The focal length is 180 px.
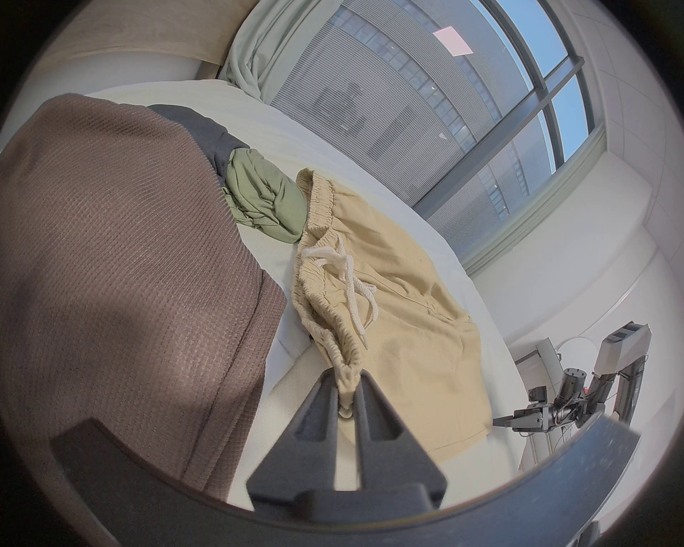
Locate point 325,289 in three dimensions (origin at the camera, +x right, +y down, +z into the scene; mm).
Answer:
(-14, 13, 159)

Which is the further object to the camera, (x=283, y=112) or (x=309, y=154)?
(x=283, y=112)

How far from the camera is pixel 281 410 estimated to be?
0.099m

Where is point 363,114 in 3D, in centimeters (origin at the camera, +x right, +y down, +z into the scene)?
(12.8, -94.9, 87.9)

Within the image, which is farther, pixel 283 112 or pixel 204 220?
pixel 283 112

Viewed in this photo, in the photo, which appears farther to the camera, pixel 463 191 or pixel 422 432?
pixel 463 191

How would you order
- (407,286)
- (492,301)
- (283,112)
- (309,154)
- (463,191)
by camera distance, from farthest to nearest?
(492,301) > (463,191) > (283,112) > (309,154) > (407,286)

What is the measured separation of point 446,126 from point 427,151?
226mm

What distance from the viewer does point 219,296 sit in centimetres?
8.3

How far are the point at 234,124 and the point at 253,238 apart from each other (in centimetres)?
32.7

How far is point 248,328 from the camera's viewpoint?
90mm

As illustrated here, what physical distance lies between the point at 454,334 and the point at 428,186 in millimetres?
1425

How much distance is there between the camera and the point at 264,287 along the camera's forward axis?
114 millimetres

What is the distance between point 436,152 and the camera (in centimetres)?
109.3

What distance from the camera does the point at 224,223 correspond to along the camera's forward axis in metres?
0.108

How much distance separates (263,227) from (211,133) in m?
0.120

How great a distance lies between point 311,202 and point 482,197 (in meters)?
1.744

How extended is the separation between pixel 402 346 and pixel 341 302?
8.7 centimetres

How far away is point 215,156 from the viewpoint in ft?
0.444

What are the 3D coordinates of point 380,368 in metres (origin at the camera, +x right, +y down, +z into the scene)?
(0.036, 0.087, 0.157)

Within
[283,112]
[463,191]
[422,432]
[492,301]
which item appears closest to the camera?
[422,432]

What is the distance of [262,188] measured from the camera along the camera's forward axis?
0.168m

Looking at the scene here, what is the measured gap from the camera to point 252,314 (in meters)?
0.095
